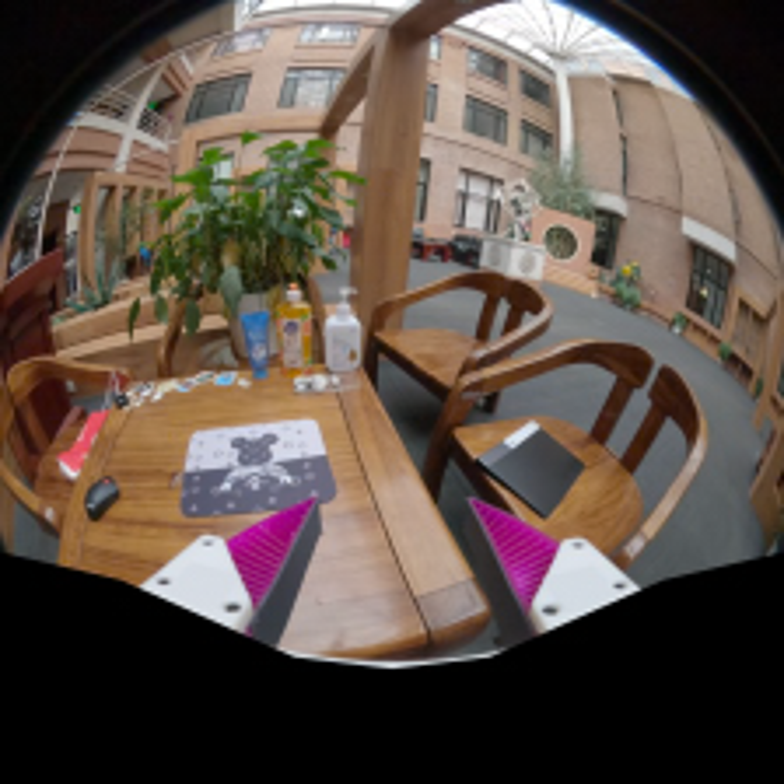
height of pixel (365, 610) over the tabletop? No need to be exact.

Approximately 0 centimeters

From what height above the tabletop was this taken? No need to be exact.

Approximately 36 centimeters

